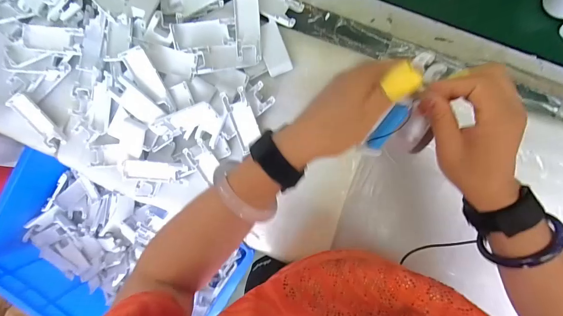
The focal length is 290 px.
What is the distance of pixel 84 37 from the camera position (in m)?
0.503

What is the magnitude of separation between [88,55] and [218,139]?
0.886ft

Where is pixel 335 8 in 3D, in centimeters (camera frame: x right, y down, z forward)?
(8.6, -23.8, 46.7)

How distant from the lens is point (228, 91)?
478mm

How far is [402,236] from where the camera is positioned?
0.471m

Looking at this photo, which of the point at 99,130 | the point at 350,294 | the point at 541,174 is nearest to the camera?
the point at 350,294

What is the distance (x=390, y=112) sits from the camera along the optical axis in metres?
0.285

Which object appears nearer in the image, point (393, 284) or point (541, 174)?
point (393, 284)

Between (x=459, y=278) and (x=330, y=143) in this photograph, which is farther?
(x=459, y=278)

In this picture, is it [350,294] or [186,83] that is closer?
[350,294]

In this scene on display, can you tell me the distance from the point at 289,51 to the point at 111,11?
0.943 feet

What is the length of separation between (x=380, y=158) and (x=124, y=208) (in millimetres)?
588

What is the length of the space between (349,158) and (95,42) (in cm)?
47.0

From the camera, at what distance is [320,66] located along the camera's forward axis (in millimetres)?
460

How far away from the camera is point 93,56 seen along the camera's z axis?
1.629 feet

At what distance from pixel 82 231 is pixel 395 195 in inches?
29.13

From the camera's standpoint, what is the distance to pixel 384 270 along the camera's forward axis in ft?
0.868

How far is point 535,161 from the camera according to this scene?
0.439m

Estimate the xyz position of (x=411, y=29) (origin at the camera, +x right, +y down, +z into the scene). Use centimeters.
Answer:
(20.1, -19.9, 45.4)

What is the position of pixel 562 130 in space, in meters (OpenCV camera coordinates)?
(0.409, -0.040, 0.429)

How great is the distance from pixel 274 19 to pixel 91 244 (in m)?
0.701

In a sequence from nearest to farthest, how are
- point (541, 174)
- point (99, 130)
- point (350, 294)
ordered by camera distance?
point (350, 294) → point (541, 174) → point (99, 130)

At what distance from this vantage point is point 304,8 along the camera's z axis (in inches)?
18.46
